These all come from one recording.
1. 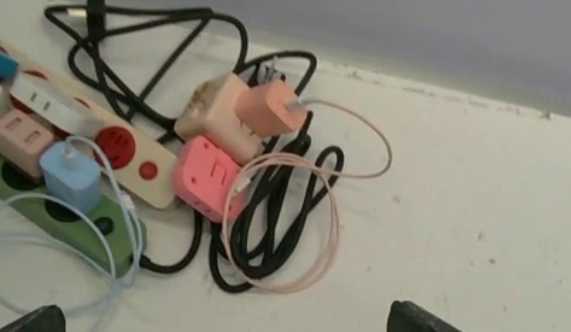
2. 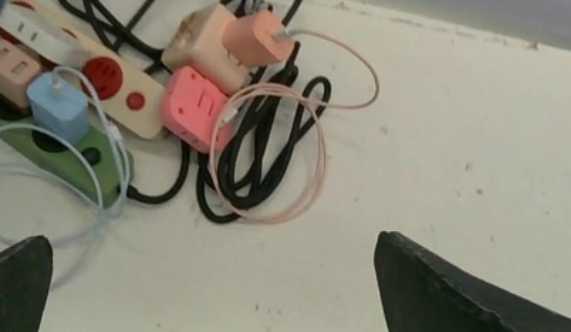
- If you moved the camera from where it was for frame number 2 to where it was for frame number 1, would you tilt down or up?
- up
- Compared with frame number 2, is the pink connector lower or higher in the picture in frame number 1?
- lower
